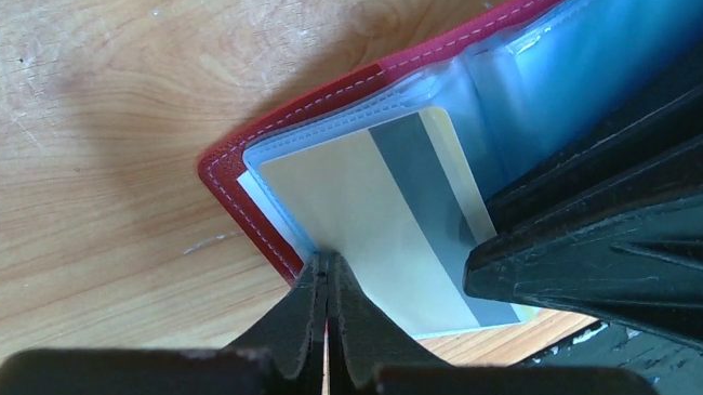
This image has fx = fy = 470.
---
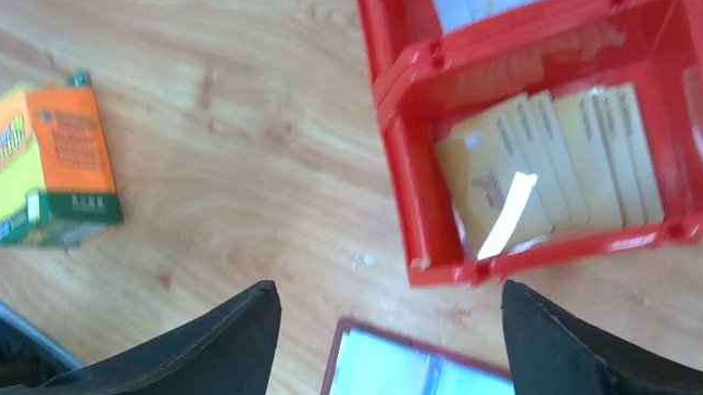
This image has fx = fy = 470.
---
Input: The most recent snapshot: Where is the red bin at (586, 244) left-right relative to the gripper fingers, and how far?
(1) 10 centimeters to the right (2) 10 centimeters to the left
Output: 1
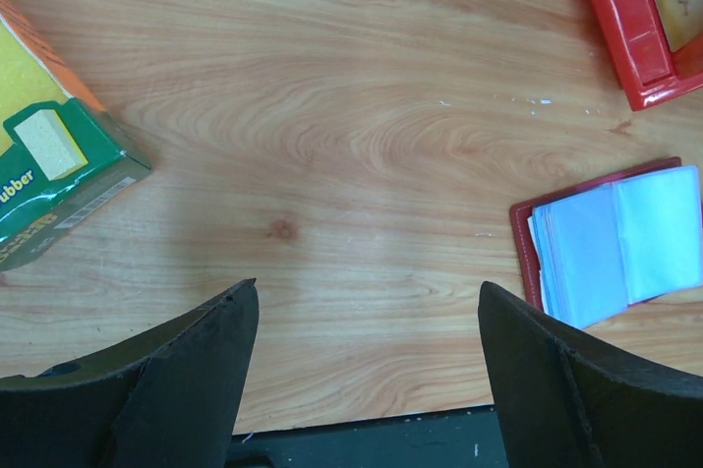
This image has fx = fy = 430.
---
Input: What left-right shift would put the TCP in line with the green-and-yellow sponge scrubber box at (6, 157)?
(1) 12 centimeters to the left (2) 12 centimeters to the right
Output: 1
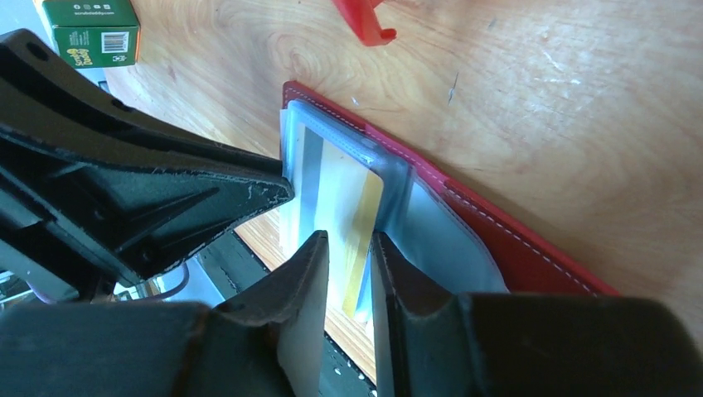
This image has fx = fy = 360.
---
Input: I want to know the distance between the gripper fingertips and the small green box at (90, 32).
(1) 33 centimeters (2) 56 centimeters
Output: 1
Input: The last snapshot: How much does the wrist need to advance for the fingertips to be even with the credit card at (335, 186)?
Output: 2 centimeters.
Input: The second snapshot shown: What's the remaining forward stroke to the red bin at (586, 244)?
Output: 6 centimeters.
